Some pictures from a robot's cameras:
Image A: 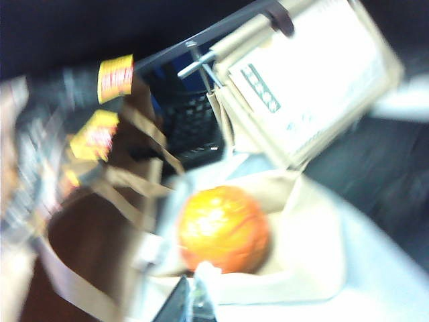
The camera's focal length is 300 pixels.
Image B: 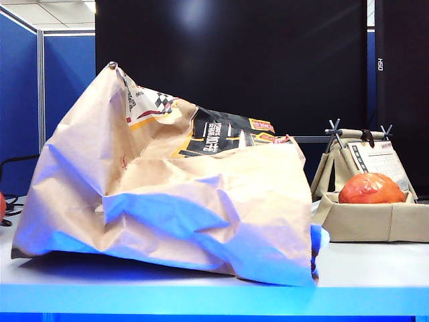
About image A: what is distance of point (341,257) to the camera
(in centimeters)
It's about 22.5 cm away.
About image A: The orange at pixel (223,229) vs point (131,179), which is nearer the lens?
Should be the orange at pixel (223,229).
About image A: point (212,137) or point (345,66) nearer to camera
The nearer one is point (345,66).
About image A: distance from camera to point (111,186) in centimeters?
Close to 31.6 cm.
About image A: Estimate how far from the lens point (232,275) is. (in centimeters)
The depth is 22.8 cm.
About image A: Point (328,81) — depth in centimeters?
Maybe 32.8 cm.
